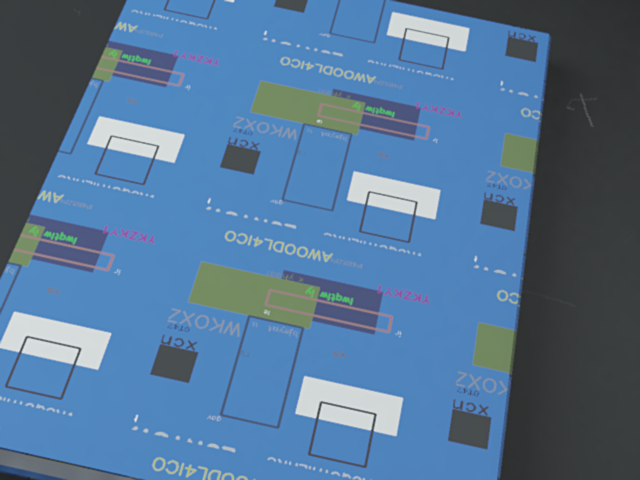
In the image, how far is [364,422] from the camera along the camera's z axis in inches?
16.89

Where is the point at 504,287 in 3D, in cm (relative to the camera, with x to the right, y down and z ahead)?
(6.1, 1.6, 47.2)

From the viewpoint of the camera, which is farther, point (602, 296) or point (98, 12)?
point (98, 12)

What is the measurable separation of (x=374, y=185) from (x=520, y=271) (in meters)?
0.06

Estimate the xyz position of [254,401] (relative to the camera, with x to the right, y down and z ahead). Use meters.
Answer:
(-0.020, 0.049, 0.429)

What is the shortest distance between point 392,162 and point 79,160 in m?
0.11

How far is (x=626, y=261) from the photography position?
506 millimetres

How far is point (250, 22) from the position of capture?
21.57 inches

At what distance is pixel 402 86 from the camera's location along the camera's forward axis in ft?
1.75

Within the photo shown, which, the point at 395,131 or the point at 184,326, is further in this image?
the point at 395,131

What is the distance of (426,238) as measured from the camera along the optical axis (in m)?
0.48

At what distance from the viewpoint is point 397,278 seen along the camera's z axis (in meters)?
0.47

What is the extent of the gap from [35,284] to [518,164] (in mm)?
178

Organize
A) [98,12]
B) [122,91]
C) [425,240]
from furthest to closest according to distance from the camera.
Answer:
1. [98,12]
2. [122,91]
3. [425,240]

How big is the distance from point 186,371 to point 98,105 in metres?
0.12

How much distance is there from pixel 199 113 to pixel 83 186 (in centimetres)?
5.5

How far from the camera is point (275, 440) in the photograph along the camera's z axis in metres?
0.42

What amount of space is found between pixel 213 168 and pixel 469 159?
0.304 feet

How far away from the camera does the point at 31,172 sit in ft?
1.64

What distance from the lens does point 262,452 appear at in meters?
0.42

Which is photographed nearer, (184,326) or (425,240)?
(184,326)

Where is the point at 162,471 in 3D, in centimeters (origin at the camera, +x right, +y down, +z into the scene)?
(-4.5, 6.7, 40.9)

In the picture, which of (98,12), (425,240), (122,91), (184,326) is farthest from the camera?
(98,12)
